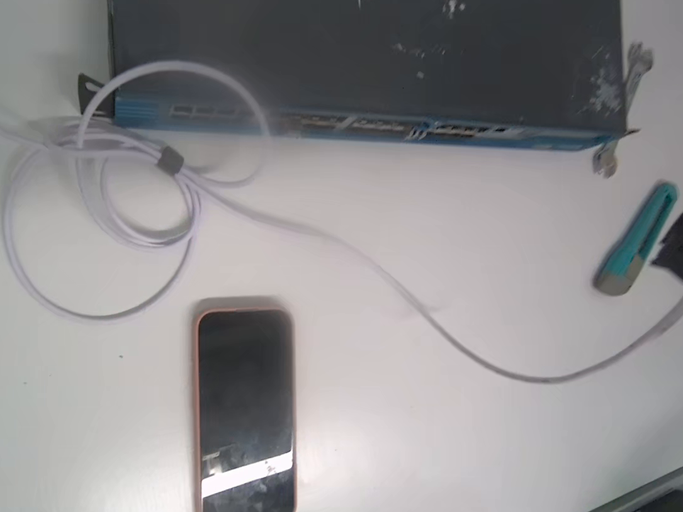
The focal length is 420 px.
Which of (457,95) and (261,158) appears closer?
(261,158)

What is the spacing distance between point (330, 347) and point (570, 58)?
309 millimetres

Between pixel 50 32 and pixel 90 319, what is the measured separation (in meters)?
0.17

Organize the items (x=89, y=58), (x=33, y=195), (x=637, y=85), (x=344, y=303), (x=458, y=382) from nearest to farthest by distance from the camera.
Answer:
(x=33, y=195), (x=89, y=58), (x=344, y=303), (x=458, y=382), (x=637, y=85)

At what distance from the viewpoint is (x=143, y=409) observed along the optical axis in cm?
25.6

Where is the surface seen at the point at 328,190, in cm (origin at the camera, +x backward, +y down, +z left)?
(-34.3, -4.7, 1.3)

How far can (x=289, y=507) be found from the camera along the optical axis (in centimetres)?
29.4

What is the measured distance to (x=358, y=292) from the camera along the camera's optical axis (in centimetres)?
34.9

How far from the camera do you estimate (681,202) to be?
0.57 m

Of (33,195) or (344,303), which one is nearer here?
(33,195)

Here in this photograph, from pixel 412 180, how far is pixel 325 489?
248 mm

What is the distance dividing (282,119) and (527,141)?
0.24 meters

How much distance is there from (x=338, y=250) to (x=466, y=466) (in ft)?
0.71

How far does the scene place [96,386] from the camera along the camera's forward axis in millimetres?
243

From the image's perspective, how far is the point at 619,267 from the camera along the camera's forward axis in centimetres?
49.3

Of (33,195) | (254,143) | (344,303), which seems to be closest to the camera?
(33,195)

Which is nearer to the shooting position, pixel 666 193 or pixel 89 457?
pixel 89 457

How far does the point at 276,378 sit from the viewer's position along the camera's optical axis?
297 millimetres

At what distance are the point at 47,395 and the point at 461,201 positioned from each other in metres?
0.36

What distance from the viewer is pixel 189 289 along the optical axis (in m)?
0.28

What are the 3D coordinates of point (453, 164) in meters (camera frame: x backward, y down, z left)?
(-0.409, -0.074, -0.093)

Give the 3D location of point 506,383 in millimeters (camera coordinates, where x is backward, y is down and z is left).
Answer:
(-423, 113, -148)

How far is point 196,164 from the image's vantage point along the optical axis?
29.0 centimetres
